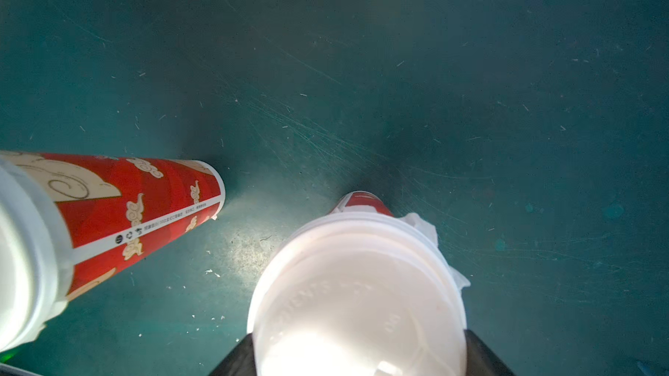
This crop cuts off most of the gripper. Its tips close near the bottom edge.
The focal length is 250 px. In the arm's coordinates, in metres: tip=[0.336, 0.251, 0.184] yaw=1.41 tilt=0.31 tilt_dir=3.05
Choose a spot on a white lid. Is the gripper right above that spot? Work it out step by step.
White lid: pixel (357, 324)
Going straight down, the gripper lands at: (354, 350)
Offset right in the picture ≈ 0.000 m
Offset up in the picture ≈ 0.017 m
Picture right, in the arm's axes = (cos(yaw), sin(yaw)) = (cos(1.41), sin(1.41)) = (0.160, 0.987)
Picture up, in the arm's axes = (-sin(yaw), cos(yaw)) = (-0.987, 0.160)
Move = offset right × picture right + offset up × picture up = 0.000 × (0.160, 0.987) + 0.017 × (-0.987, 0.160) = (-0.017, 0.003) m
Goal = tip + move = (0.336, 0.251) + (-0.017, 0.003) = (0.319, 0.254) m
Length of the move = √((-0.017)² + 0.003²) = 0.017 m
Lined up (within 0.02 m)? 0.017 < 0.02, so yes
